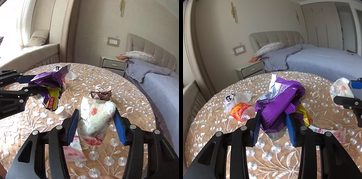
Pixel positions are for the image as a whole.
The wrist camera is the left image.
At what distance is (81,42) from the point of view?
154.1cm

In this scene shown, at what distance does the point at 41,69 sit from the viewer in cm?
50.6

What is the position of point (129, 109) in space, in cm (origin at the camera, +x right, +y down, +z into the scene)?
(14.7, 7.3, 28.1)

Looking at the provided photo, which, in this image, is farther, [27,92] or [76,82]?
[76,82]

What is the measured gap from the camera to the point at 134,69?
1143 millimetres

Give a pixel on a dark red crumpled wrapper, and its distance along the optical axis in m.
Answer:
(101, 93), 0.267 m

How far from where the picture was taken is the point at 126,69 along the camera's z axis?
4.734 feet

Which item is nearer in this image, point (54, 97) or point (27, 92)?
point (27, 92)

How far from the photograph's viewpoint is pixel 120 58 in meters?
1.50

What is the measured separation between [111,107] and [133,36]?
1.89m

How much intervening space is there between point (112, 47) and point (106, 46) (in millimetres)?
128

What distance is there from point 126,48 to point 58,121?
1.79 metres

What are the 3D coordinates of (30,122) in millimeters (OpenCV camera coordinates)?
(-177, 94, 191)

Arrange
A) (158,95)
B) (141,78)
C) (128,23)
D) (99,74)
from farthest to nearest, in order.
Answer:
(128,23) → (141,78) → (158,95) → (99,74)

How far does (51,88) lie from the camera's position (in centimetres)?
15.3

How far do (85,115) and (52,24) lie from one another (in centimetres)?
155.7

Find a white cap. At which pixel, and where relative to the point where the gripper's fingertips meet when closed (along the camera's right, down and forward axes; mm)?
(60, 111), offset (-89, 20, 83)

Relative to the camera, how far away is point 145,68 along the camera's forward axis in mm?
964

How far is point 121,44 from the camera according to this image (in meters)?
1.53
